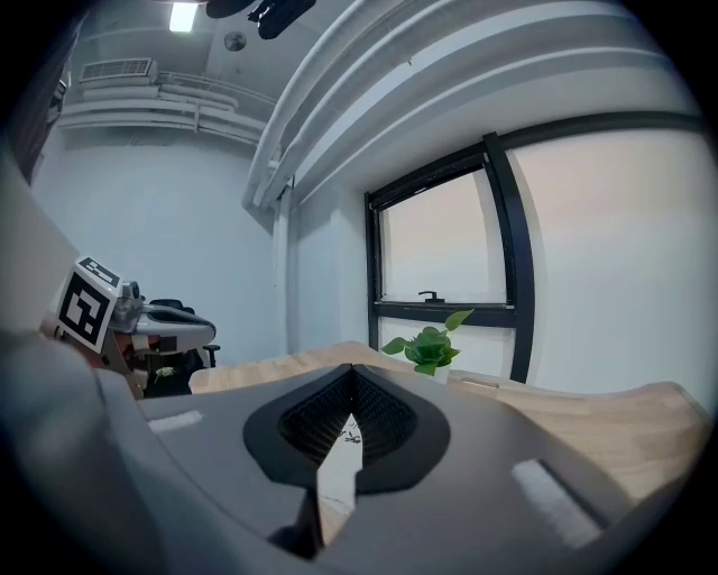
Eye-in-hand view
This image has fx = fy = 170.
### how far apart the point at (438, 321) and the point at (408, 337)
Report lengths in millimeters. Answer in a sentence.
The distance from the point at (438, 321) to the point at (408, 337) is 227 mm.

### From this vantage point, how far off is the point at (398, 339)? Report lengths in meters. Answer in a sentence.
The point at (398, 339) has a depth from the camera of 0.446 m.

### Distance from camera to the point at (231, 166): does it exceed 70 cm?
yes

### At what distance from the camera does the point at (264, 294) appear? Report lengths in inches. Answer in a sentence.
The z-distance from the camera to the point at (264, 294) is 60.4 in.

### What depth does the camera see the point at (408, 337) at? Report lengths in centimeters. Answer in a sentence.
Along the camera's viewing axis, the point at (408, 337) is 100.3 cm out.

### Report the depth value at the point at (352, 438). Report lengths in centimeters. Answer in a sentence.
The distance from the camera to the point at (352, 438) is 25.9 cm.

